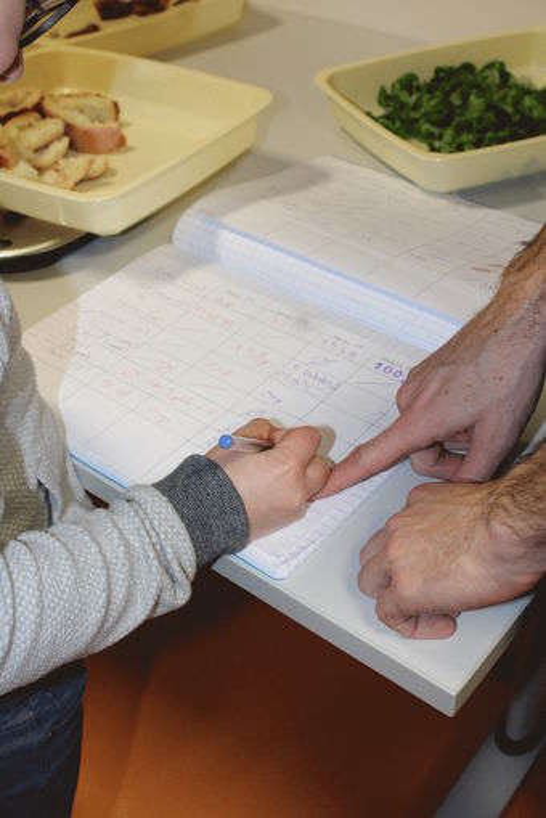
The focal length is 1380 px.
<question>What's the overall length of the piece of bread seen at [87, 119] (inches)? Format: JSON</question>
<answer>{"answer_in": 3.3}</answer>
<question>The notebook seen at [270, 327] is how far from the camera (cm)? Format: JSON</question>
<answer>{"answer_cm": 108.3}</answer>
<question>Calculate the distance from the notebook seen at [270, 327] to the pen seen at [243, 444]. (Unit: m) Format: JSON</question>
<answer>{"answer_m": 0.163}</answer>
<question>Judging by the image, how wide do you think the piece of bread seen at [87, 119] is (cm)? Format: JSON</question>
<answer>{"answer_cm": 5.6}</answer>
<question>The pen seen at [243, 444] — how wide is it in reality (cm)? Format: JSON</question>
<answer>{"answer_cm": 0.9}</answer>
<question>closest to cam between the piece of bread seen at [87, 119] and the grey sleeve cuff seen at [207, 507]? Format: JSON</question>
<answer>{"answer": "grey sleeve cuff"}</answer>
